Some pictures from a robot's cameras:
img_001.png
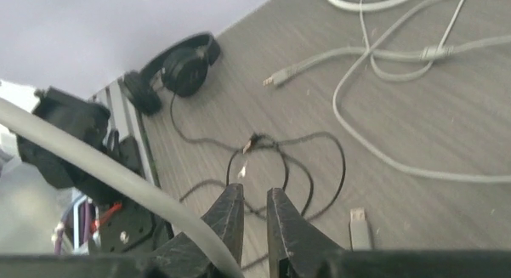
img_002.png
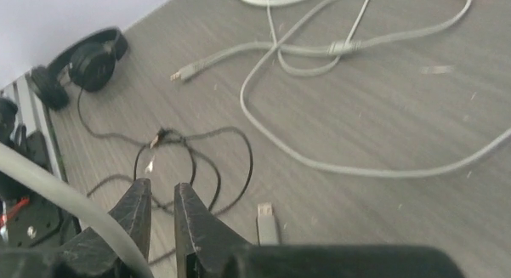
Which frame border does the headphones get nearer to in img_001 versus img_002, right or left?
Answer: right
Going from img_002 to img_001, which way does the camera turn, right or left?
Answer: left
